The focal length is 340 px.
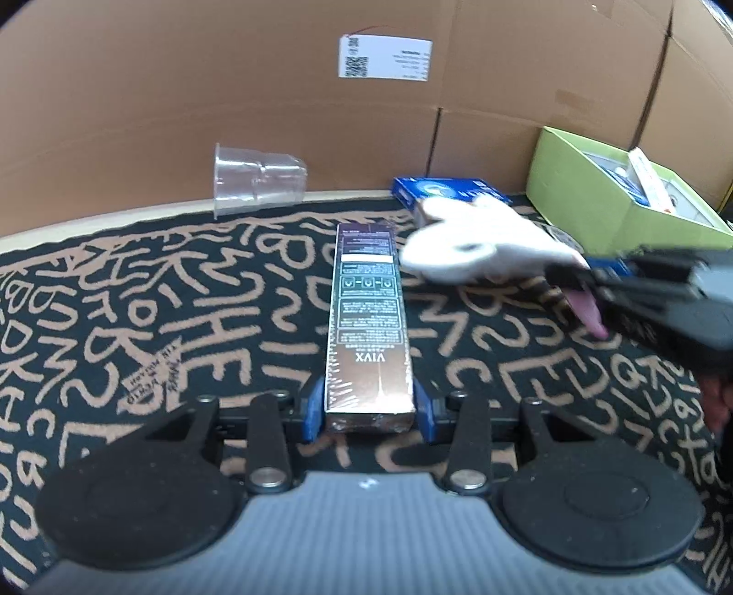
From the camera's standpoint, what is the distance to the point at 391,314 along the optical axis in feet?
0.550

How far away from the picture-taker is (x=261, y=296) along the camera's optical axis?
0.211 meters

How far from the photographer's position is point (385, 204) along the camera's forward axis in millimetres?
314

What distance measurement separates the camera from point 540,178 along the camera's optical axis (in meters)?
0.335

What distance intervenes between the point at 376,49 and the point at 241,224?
0.191 metres

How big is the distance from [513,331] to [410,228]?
0.125m

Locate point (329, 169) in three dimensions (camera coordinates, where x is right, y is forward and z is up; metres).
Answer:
(-0.036, 0.310, 0.123)

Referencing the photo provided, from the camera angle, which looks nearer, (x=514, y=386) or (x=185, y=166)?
(x=514, y=386)

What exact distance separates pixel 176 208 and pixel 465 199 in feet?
0.907

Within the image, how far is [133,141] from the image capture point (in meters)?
0.233

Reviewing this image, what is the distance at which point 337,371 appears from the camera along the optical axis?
14.4cm

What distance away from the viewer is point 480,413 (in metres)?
0.088

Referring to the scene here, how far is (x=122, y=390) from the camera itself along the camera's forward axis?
0.485ft

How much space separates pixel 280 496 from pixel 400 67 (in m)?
0.313

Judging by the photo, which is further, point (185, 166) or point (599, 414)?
point (185, 166)

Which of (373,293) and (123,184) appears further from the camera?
(123,184)

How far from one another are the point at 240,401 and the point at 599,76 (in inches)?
18.94

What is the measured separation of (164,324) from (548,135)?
1.306ft

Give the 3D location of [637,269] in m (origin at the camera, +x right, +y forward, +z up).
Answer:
(0.177, 0.170, 0.018)

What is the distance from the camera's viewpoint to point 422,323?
8.24 inches

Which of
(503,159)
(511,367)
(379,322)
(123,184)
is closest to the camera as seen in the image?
(379,322)

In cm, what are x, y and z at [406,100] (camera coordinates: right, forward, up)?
(3.6, 27.5, 18.2)

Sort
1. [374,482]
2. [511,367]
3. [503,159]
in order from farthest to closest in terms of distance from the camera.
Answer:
[503,159], [511,367], [374,482]
